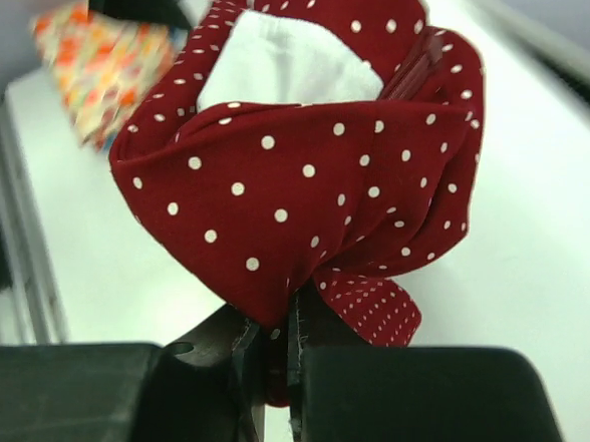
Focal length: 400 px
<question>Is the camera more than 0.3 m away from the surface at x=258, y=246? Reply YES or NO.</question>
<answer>NO</answer>
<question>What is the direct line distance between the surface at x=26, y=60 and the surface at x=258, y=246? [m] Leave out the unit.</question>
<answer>0.765</answer>
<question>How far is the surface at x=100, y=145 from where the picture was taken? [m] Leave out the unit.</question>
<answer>0.560</answer>
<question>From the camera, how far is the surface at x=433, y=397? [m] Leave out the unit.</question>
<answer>0.031</answer>
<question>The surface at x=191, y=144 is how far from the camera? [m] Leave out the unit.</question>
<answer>0.101</answer>
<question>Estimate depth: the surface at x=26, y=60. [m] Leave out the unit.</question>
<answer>0.665</answer>
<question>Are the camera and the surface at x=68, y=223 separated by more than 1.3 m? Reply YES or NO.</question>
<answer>NO</answer>
